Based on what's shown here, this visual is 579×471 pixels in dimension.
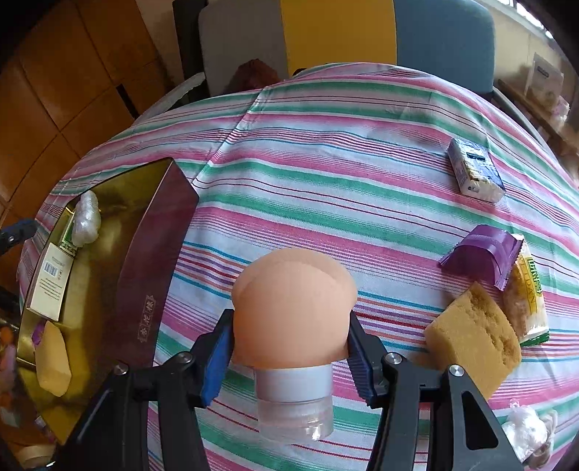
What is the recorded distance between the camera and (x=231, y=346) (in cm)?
9.8

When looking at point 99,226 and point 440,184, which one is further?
point 99,226

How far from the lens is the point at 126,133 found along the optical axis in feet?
1.427

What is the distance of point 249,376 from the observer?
0.121 m

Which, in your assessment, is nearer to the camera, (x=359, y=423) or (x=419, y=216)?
(x=359, y=423)

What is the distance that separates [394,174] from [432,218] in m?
0.058

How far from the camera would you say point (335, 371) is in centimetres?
11.9

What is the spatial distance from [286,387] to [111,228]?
0.954ft

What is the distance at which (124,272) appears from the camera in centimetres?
11.5

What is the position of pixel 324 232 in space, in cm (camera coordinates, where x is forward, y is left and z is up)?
(17.5, -2.7, 0.3)

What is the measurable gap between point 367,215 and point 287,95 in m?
0.242

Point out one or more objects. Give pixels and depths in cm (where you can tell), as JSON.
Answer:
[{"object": "yellow sponge block", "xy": [477, 334]}, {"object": "peach squeeze bottle", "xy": [291, 305], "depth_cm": 9.5}, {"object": "snack packet", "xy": [527, 295]}, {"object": "long white carton", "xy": [51, 276]}, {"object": "gold-lined tin box", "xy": [157, 232], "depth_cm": 15.2}, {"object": "white plastic wad", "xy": [86, 217]}]

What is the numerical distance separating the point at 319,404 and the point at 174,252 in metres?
0.159

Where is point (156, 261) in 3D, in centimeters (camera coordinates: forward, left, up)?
(15.0, 10.1, -1.8)

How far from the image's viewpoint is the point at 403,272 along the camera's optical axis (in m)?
0.148

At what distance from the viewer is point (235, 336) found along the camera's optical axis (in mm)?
99

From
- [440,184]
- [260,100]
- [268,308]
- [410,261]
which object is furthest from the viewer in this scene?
[260,100]

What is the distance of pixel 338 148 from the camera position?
228mm
